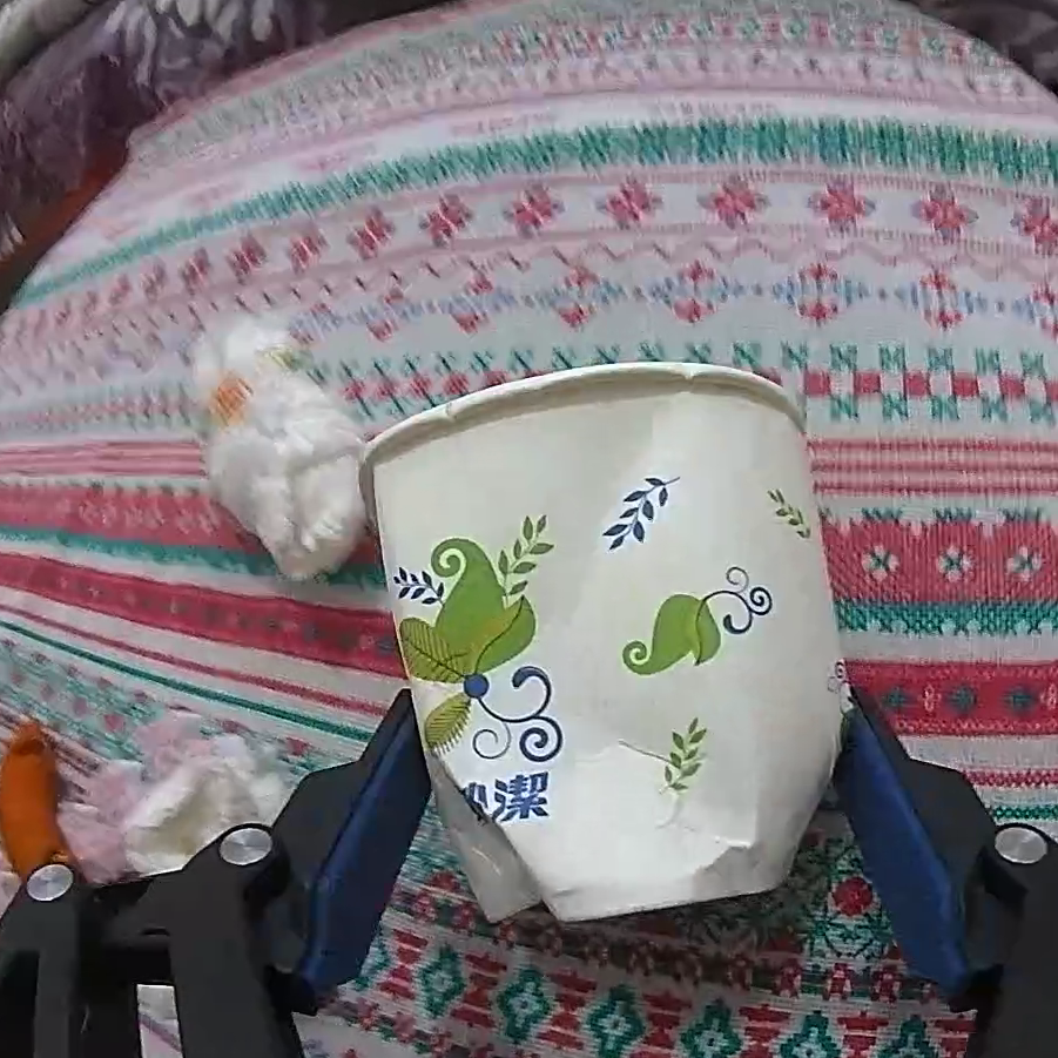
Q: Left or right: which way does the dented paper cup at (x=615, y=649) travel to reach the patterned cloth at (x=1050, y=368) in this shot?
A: right
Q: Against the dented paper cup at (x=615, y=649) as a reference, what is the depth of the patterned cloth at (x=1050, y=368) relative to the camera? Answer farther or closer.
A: farther
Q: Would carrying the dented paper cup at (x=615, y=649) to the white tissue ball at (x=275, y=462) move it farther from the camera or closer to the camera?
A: farther
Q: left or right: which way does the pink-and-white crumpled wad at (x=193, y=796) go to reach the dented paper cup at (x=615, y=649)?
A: right
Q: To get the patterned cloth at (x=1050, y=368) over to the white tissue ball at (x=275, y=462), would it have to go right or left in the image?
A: left
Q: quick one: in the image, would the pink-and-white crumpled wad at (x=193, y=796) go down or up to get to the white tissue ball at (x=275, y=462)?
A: up
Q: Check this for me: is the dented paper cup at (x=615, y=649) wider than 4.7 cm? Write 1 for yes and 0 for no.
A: 1
